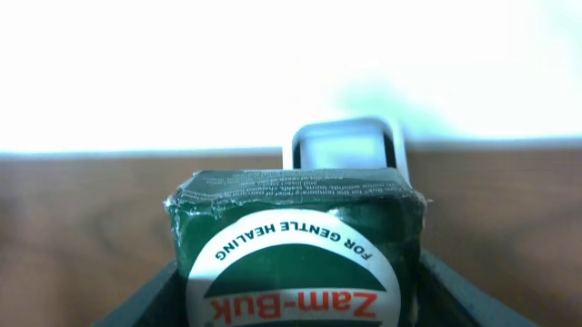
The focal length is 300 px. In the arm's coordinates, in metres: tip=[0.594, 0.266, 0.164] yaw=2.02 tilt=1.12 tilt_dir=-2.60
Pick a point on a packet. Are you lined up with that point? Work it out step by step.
Packet: pixel (297, 242)
Where the gripper would land if lowered straight down: (287, 270)
Gap right in the image ~ 0.009 m
Gap up in the image ~ -0.006 m (measured parallel to the ground, though from here the point appears above the landing spot)
Image right, in the arm's axes = (cos(yaw), sin(yaw)) = (cos(2.02), sin(2.02)) = (-0.434, 0.901)
Image up, in the arm's axes = (-sin(yaw), cos(yaw)) = (-0.901, -0.434)
Move = gap right * image right + gap up * image up = 0.009 * (-0.434, 0.901) + (-0.006) * (-0.901, -0.434) = (0.002, 0.011) m
Target = tip + move = (0.594, 0.266) + (0.002, 0.011) = (0.596, 0.277) m
Length of the move = sqrt(0.002**2 + 0.011**2) = 0.011 m
Lined up (within 0.02 m)? 0.011 < 0.02, so yes
